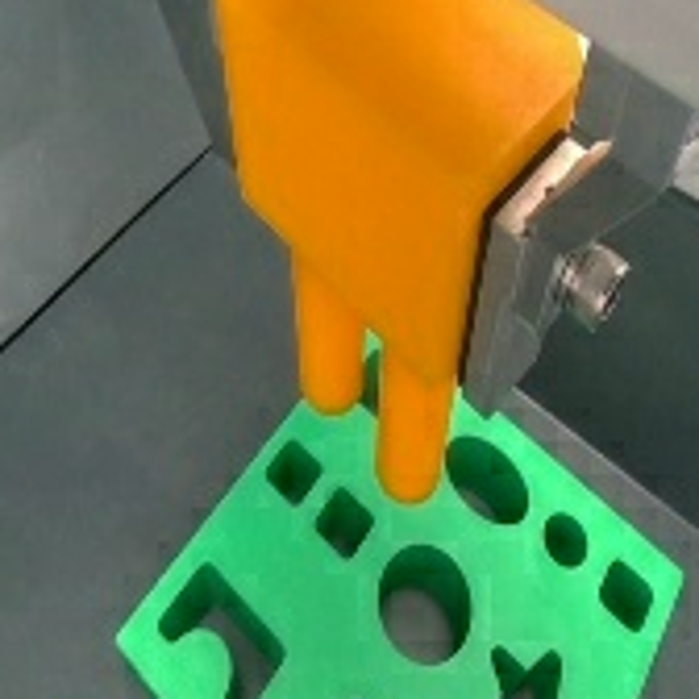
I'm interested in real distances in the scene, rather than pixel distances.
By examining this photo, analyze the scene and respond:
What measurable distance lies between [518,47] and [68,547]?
0.381 m

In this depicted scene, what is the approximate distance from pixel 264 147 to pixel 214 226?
0.406 metres

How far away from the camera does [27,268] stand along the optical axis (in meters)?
0.482

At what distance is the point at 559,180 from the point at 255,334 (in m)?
0.398

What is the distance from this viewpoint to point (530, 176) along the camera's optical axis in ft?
0.378

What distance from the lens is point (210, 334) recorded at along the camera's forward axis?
49.2cm

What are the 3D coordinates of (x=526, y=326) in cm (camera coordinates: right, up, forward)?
(3.4, 0.3, 12.4)

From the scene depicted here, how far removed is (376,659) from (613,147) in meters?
0.282

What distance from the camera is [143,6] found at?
554 mm

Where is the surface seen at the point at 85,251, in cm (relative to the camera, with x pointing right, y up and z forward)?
(-20.8, 5.8, 51.0)

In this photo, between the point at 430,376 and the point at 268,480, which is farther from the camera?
the point at 268,480

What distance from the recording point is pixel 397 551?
371 mm

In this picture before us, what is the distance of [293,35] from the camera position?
0.128 meters

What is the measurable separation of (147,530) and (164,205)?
0.737ft

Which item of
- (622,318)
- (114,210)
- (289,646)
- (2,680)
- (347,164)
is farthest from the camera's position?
(114,210)

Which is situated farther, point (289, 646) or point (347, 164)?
point (289, 646)

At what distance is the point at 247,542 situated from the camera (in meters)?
0.366

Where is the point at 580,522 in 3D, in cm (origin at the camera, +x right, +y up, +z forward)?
(13.8, -7.8, 38.7)

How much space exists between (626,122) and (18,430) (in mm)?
444

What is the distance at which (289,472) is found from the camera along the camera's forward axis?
41.9 cm

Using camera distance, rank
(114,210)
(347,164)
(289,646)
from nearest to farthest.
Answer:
(347,164) → (289,646) → (114,210)

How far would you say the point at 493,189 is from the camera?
11.2cm

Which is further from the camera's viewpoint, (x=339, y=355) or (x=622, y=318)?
(x=622, y=318)
